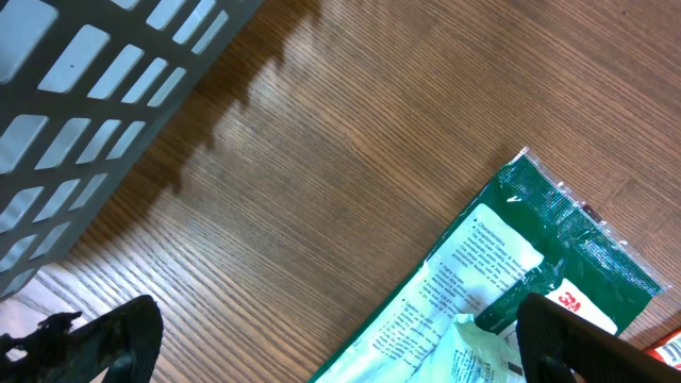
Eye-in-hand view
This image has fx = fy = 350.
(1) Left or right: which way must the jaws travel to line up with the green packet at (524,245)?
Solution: My answer: right.
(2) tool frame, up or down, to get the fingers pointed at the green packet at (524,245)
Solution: Go down.
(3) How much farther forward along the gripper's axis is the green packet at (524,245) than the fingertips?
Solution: About 113 millimeters along the axis.
